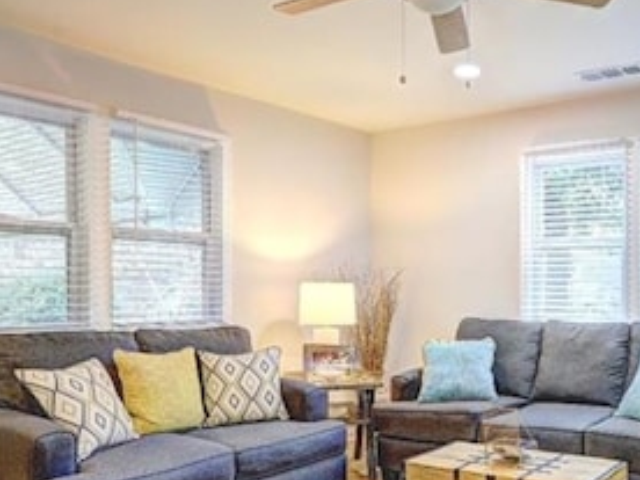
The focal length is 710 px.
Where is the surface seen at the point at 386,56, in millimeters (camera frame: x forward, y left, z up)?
(4058, -394, 1017)

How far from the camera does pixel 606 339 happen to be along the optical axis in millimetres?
4031

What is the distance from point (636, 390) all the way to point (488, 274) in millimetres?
1845

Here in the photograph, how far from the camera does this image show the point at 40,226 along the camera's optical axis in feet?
13.6

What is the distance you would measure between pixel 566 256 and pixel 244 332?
221 centimetres

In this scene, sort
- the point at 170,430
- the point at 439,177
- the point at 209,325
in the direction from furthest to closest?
the point at 439,177, the point at 209,325, the point at 170,430

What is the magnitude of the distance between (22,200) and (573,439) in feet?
10.1

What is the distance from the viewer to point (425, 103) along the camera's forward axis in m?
5.03

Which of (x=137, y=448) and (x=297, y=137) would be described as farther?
(x=297, y=137)

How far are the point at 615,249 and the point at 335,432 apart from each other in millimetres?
2239

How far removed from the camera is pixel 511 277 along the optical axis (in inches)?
197

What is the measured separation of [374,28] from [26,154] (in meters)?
1.92

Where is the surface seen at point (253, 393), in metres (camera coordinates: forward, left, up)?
(3.89, 0.33, -0.82)

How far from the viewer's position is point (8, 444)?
3039 millimetres

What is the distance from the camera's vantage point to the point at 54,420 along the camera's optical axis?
321 centimetres

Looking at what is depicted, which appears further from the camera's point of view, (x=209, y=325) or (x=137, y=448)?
(x=209, y=325)

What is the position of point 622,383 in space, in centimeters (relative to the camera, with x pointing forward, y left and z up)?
(389, -179, -85)

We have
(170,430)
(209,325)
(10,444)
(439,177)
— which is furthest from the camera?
(439,177)

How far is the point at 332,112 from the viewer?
17.6 feet

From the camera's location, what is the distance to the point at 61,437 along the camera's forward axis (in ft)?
9.66

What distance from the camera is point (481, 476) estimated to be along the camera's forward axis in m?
2.72

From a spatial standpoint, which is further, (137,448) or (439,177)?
(439,177)

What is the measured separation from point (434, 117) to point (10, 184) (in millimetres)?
2822
